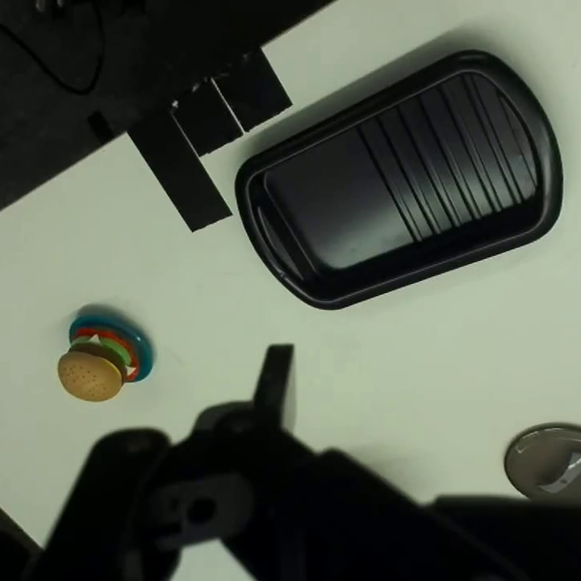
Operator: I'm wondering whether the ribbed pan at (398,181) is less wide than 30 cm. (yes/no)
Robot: yes
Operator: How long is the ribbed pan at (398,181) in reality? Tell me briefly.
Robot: I make the ribbed pan at (398,181) about 26 cm.
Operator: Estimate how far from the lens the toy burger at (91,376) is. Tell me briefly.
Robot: I'd say 63 cm.
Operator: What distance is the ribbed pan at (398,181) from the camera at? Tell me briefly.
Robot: About 48 cm from the camera.
